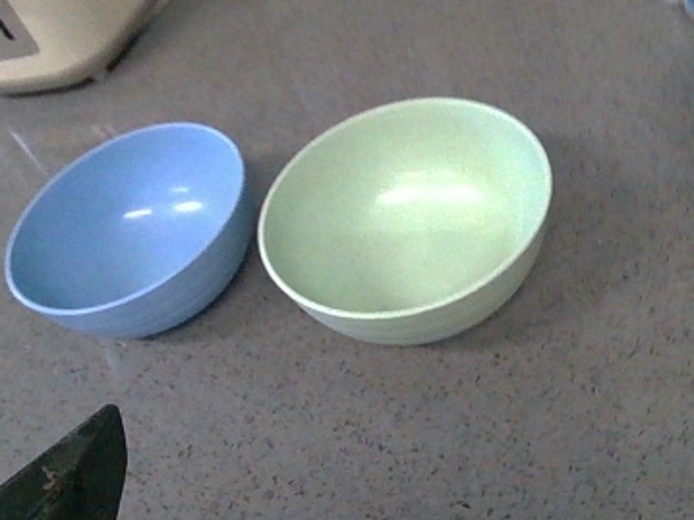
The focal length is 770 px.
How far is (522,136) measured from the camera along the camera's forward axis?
347 millimetres

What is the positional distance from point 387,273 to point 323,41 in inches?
9.37

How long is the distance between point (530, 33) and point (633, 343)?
0.24 meters

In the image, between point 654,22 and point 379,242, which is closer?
point 379,242

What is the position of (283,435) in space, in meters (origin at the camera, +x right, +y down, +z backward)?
(-0.028, 0.078, -0.344)

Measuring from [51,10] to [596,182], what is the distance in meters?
0.41

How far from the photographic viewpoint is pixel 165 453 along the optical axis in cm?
35.7

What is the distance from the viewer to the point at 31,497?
0.262 feet

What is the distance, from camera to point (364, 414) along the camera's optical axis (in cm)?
33.9

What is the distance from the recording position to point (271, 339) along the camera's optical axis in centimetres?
38.3

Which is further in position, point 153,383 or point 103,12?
point 103,12

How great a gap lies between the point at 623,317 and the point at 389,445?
4.53 inches

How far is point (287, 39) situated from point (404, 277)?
0.869ft

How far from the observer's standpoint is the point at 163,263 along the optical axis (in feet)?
1.42

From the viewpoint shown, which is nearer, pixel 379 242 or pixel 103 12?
pixel 379 242

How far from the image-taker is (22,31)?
1.848 ft

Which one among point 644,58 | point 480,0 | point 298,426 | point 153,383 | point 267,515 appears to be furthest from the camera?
point 480,0

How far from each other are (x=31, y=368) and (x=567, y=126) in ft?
1.05

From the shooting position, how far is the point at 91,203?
1.441 ft

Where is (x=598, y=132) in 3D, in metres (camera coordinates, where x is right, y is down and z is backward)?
(0.135, -0.069, -0.410)

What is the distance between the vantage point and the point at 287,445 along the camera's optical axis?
341 mm

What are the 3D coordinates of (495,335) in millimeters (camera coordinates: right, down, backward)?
(67, 34, -345)

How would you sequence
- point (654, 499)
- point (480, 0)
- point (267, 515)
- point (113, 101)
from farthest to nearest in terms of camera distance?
point (113, 101) → point (480, 0) → point (267, 515) → point (654, 499)
